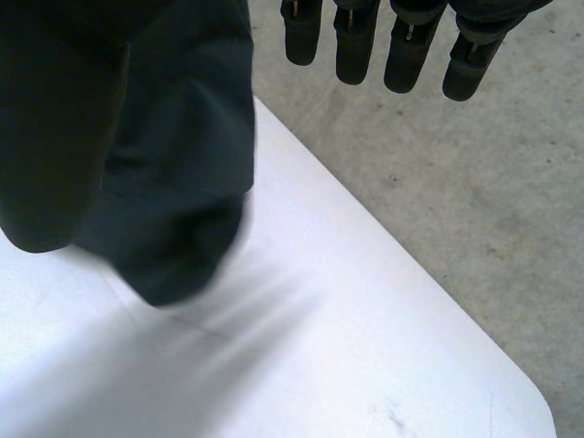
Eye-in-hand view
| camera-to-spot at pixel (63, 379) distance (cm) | 20.5 |
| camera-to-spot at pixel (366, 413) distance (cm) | 33.6 |
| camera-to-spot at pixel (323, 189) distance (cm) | 66.0 |
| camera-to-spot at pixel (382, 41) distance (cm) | 66.9 |
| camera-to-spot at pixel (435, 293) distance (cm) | 65.3 |
